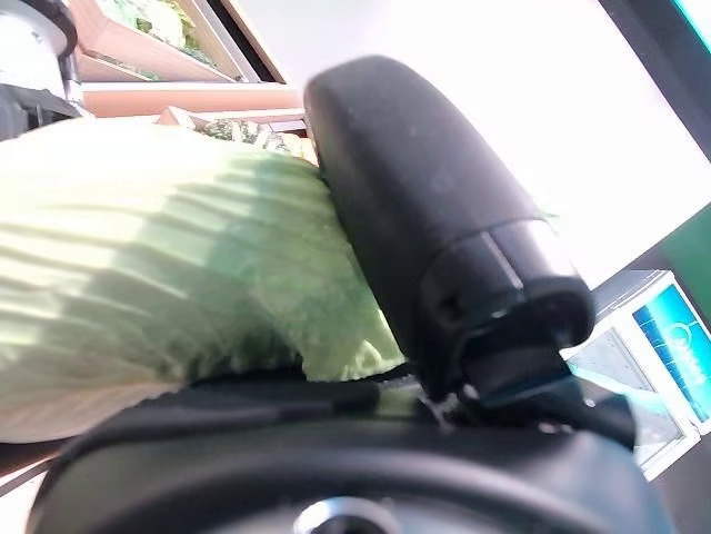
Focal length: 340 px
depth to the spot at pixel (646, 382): 1.25 m
